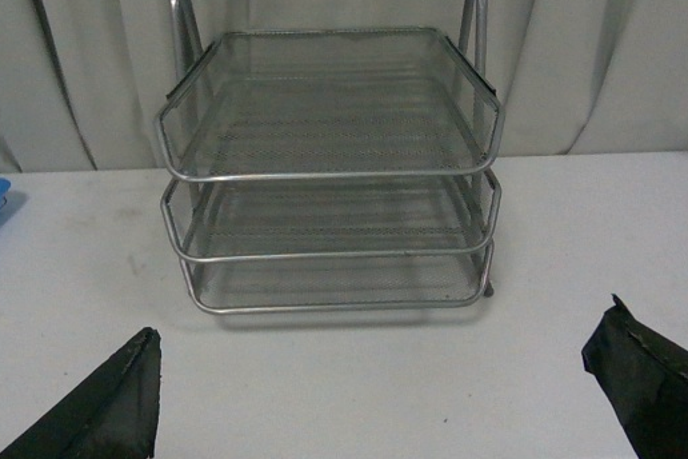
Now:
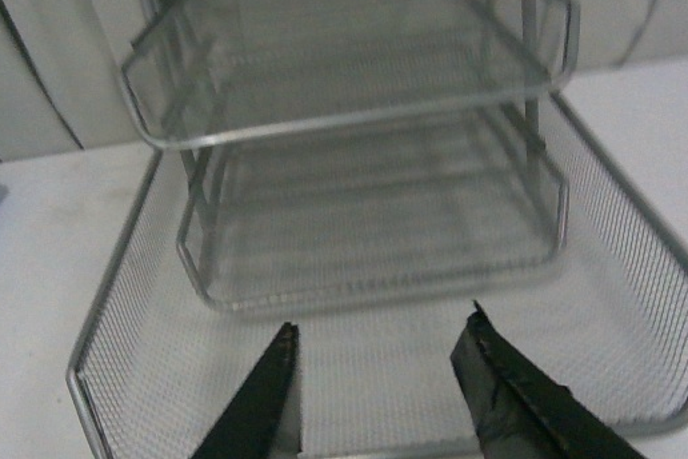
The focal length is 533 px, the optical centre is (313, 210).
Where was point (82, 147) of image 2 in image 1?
[96, 168]
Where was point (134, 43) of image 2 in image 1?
[168, 95]
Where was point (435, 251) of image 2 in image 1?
[388, 288]
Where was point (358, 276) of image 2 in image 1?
[322, 301]
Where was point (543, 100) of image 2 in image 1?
[482, 178]
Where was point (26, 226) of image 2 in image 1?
[42, 230]
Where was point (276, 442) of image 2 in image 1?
on the gripper
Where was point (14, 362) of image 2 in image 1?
[28, 340]
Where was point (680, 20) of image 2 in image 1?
[613, 123]
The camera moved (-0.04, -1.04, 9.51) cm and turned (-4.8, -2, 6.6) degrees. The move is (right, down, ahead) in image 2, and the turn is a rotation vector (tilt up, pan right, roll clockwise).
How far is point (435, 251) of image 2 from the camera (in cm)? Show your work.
Same point in image 1: (388, 288)
Lens distortion: small
Corrected for the turn = (388, 288) rotated by (4.8, 2, -6.6) degrees = (412, 233)
Shift in x = 412 - 435 = -23 px
Pixels from centre = 412 - 313 = 99 px
Depth = (focal length * move right - pixels from centre * move ahead) / shift = (533 * (-0.04) - 99 * 9.51) / (-23) = (-21.32 - 941.49) / (-23) = -962.81 / (-23) = 41.9 cm
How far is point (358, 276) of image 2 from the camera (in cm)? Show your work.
Same point in image 1: (322, 301)
Lens distortion: small
Corrected for the turn = (322, 301) rotated by (4.8, 2, -6.6) degrees = (348, 253)
Shift in y = 253 - 276 = -23 px
Pixels from centre = 253 - 210 = 43 px
Depth = (focal length * move down - pixels from centre * move ahead) / shift = (533 * (-1.04) - 43 * 9.51) / (-23) = (-554.32 - 408.93) / (-23) = -963.25 / (-23) = 41.9 cm
